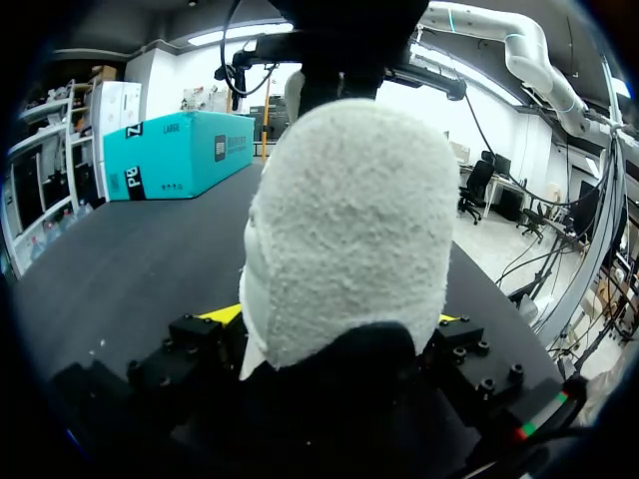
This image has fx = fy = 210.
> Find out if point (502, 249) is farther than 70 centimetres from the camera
Yes.
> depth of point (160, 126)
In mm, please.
About 245 millimetres.
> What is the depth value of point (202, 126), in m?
About 0.294 metres.
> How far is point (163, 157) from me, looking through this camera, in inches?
About 10.8 inches.
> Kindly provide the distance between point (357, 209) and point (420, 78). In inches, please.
About 4.2 inches.
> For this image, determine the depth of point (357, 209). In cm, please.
About 5.0 centimetres.
